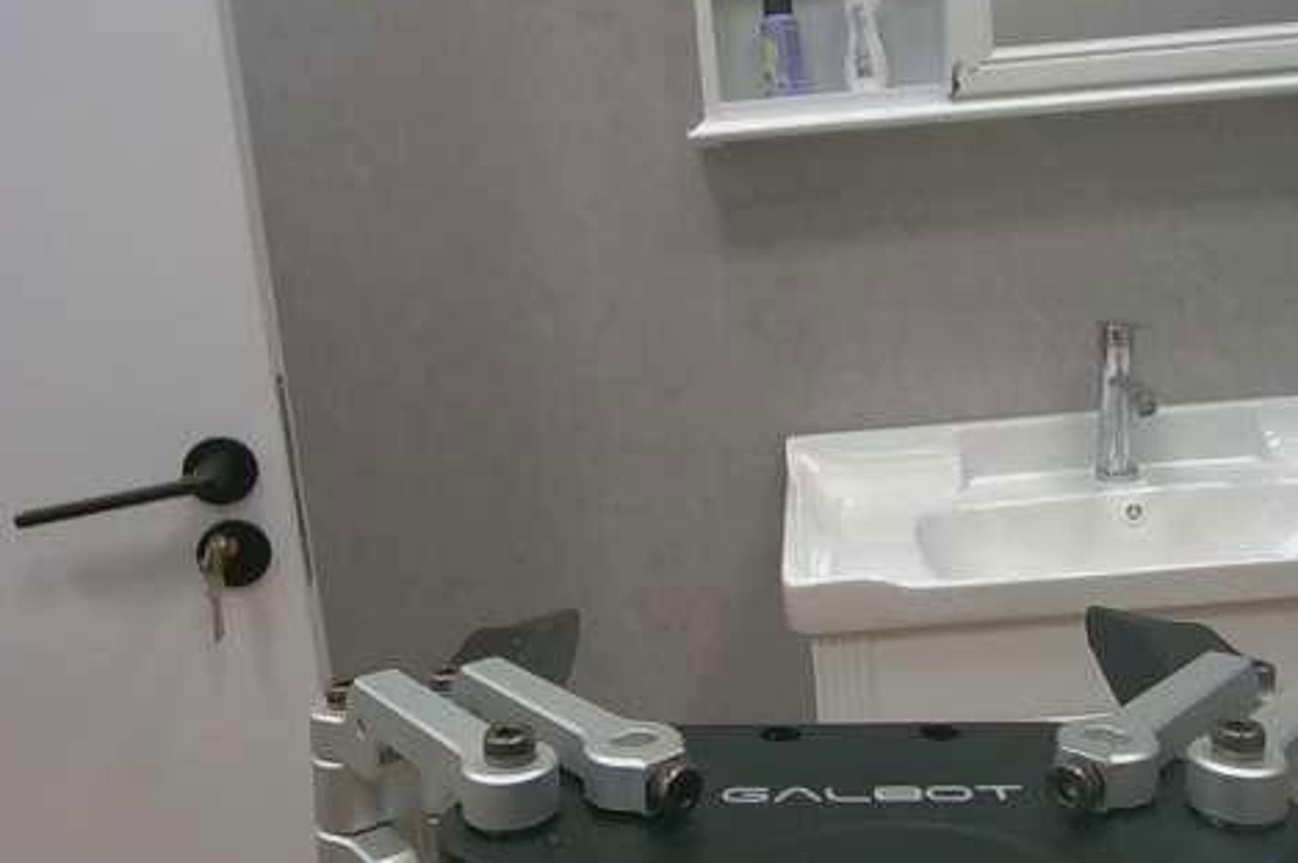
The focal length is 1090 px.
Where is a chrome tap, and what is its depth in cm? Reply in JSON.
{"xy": [1122, 405], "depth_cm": 127.7}
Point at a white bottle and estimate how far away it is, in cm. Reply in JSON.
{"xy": [864, 59], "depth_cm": 122.9}
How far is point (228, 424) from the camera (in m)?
0.821
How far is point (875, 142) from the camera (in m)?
1.317
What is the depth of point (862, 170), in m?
1.323
